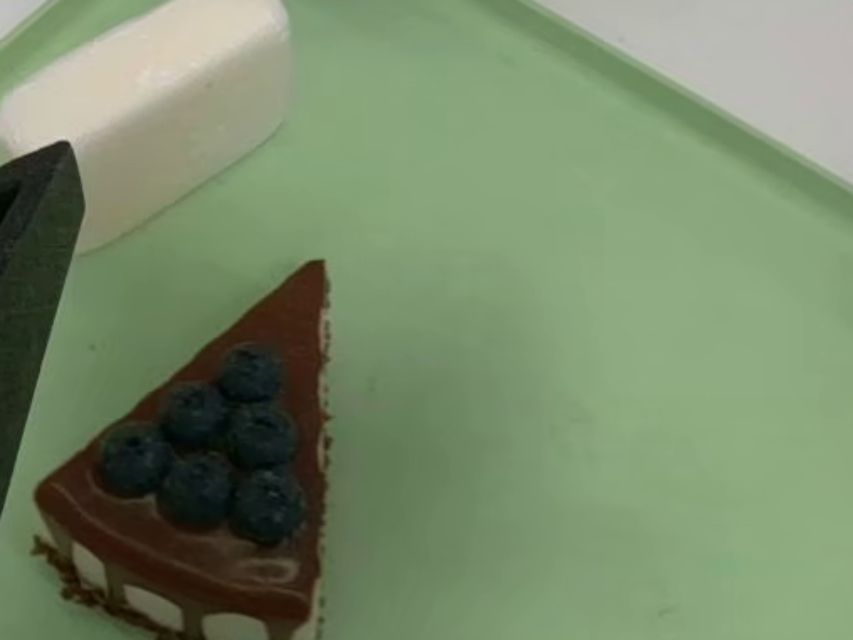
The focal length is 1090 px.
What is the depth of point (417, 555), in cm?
28.7
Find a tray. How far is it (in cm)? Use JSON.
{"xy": [684, 597], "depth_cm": 28.8}
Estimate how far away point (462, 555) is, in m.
0.289
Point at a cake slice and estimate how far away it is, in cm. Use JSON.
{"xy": [183, 499], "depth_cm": 23.9}
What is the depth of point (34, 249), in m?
0.104
